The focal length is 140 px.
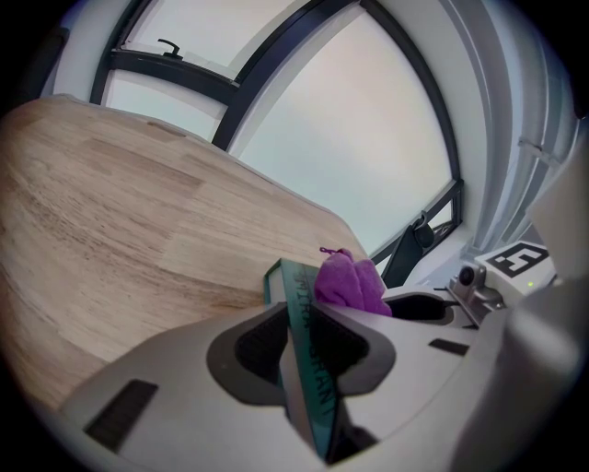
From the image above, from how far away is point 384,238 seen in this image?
120.7 cm

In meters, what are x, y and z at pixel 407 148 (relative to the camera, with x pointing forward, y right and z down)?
(0.661, 0.709, -0.554)

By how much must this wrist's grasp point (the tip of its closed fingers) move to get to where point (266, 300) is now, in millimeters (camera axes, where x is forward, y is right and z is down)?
(13, -36, 8)

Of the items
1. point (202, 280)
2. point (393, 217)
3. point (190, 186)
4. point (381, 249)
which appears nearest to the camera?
point (202, 280)

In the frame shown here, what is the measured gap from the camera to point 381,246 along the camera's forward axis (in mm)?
1252

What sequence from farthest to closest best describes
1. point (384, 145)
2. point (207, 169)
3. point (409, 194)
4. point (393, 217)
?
point (393, 217) > point (409, 194) > point (384, 145) > point (207, 169)

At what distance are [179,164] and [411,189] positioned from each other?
1.314m

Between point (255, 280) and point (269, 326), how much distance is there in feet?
0.210

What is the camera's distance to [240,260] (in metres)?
0.138

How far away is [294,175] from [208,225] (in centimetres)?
69.2

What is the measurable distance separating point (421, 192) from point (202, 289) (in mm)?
1414

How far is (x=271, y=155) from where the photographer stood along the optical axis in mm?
654

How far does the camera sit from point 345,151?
2.214 ft

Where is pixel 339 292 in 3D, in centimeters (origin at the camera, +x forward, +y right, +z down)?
(9.0, 3.0, 4.0)

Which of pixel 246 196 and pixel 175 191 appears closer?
pixel 175 191

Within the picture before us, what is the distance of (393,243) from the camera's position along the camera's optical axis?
1133mm

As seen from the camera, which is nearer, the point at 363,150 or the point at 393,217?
the point at 363,150

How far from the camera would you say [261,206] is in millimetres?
239

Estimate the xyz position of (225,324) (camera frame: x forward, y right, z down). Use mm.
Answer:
(60, -37, 46)

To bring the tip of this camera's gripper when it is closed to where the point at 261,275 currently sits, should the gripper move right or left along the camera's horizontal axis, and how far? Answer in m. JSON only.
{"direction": "left", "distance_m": 0.045}

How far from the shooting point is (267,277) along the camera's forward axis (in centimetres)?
13.7

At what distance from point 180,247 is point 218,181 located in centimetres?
14.7

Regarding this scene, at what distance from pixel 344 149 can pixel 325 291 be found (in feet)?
2.644

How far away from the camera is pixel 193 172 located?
0.178 meters

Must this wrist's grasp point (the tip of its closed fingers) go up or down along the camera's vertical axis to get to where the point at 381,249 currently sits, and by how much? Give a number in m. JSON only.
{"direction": "down", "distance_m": 0.079}

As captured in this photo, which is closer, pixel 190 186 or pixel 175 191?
pixel 175 191

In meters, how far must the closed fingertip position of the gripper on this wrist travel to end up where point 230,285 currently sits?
0.067
